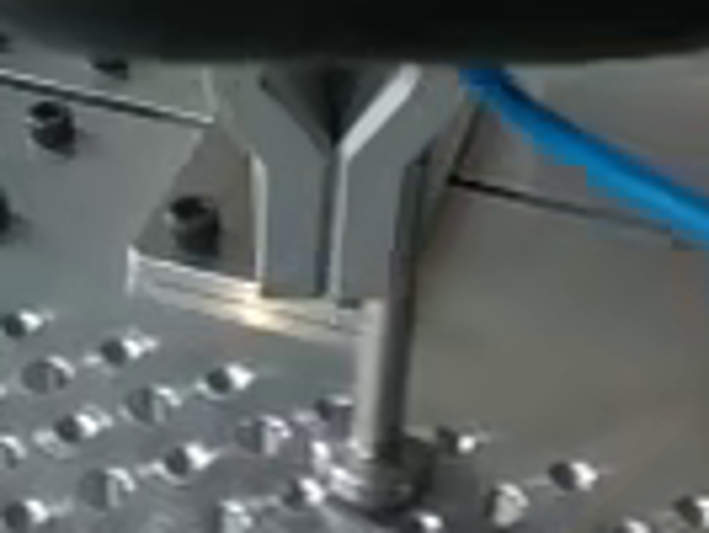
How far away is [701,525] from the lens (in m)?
0.273

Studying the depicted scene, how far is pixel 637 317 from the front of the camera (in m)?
0.304

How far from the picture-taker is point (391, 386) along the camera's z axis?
25.4 cm

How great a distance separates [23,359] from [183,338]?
0.029 m

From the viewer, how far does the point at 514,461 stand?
27.5 cm

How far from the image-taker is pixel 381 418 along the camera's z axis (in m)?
0.258

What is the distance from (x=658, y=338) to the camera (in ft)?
0.984

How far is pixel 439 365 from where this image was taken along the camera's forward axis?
0.952 feet

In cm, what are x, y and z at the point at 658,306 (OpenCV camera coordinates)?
(5.6, 0.7, 30.6)

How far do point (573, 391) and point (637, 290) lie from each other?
3.1 centimetres

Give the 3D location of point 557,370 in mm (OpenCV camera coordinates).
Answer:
(35, 18, 292)

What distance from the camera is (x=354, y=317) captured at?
0.295 metres

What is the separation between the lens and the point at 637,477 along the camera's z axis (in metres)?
0.274

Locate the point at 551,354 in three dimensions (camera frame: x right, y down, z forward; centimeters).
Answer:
(3.5, 1.6, 29.5)

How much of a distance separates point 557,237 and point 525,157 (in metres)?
0.025

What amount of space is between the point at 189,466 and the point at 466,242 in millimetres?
77
